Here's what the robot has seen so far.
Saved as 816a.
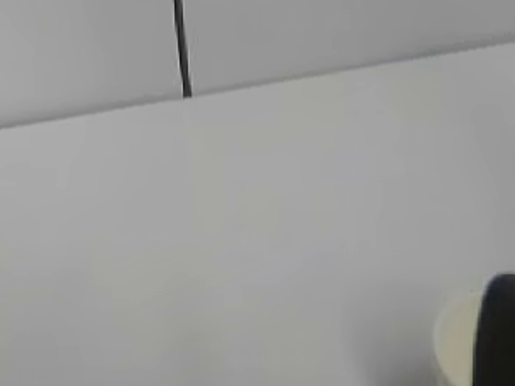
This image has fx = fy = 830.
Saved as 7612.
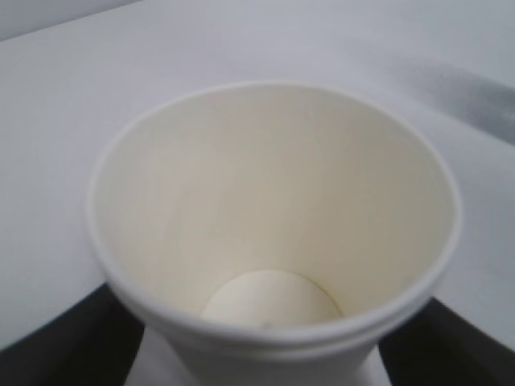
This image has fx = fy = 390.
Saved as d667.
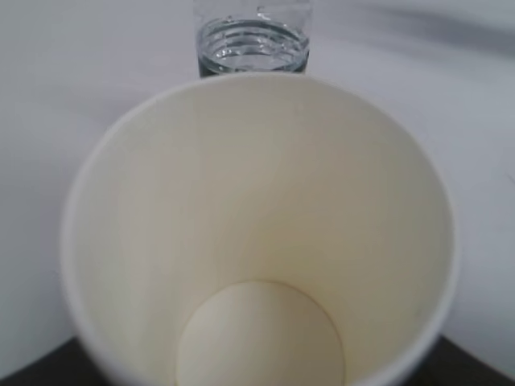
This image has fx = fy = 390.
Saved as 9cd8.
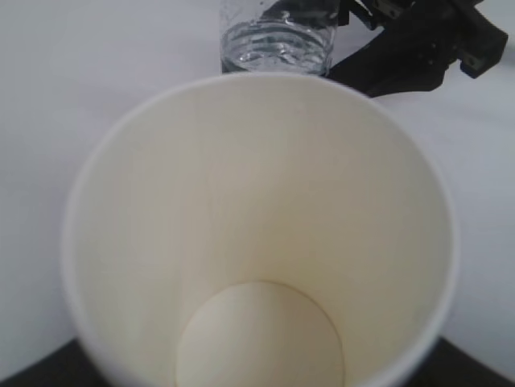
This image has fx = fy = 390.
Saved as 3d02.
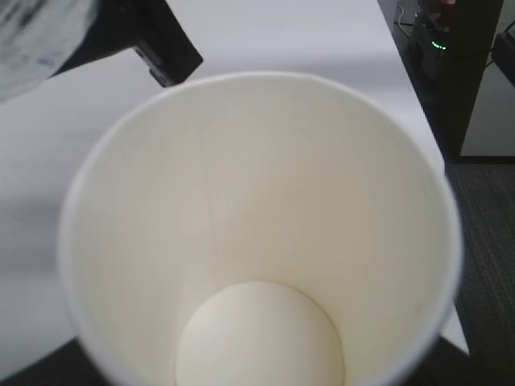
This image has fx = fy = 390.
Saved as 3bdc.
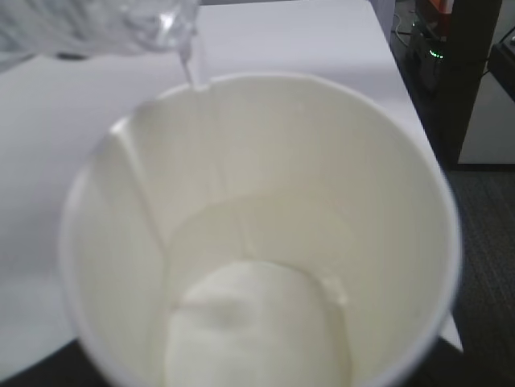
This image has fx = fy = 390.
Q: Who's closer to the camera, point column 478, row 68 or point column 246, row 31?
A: Point column 246, row 31.
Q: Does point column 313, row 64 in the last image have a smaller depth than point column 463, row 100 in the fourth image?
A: Nope.
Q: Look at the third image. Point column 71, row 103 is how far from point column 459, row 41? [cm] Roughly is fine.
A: 35 centimeters.
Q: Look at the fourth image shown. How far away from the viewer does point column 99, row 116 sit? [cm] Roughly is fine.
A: 28 centimeters.
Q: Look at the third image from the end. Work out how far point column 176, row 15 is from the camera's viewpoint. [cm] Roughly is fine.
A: 39 centimeters.
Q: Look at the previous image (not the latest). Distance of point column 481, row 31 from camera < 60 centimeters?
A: Nope.
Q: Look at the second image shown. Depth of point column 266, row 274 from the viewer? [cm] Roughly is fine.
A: 16 centimeters.
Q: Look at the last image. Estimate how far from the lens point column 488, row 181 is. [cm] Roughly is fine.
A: 128 centimeters.
